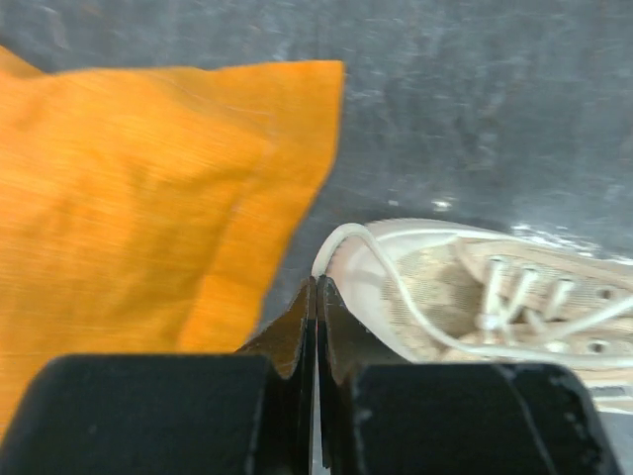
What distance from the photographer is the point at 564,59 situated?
251 millimetres

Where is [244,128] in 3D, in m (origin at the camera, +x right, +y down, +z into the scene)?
(-0.047, -0.067, 0.233)

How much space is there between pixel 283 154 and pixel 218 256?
0.07m

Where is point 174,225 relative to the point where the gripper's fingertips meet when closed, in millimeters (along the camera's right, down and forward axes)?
(-79, -26, 61)

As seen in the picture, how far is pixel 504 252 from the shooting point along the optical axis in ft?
0.65

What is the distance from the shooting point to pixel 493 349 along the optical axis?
0.19m

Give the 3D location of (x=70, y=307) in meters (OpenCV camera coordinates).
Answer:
(-0.122, 0.033, 0.185)

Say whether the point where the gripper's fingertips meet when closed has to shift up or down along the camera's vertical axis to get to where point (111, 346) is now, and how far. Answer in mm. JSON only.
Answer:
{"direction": "down", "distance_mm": 38}

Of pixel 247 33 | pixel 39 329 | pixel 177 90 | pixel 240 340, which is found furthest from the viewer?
pixel 247 33

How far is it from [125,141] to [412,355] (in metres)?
0.19

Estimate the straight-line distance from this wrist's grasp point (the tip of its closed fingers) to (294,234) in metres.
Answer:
0.12

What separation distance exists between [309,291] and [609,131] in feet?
0.78

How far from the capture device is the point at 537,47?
9.98 inches

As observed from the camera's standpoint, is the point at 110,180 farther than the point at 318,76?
No

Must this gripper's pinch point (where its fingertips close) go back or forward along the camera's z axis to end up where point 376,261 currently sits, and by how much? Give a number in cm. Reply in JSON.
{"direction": "forward", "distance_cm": 5.5}

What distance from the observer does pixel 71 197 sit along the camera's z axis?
184 millimetres

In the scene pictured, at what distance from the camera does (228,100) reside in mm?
257

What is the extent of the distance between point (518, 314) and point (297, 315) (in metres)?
0.14

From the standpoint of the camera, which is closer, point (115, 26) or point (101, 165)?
point (101, 165)

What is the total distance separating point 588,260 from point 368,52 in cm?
18.9

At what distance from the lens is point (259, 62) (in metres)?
0.28

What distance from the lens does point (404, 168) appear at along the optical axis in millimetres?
258

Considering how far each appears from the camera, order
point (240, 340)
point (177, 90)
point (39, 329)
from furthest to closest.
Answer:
point (240, 340), point (177, 90), point (39, 329)

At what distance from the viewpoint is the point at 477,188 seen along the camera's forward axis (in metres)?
0.25

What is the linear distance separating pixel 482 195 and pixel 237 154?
0.16 m

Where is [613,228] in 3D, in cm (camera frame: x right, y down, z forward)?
(18.2, -0.7, 23.9)

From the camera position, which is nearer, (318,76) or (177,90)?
(177,90)
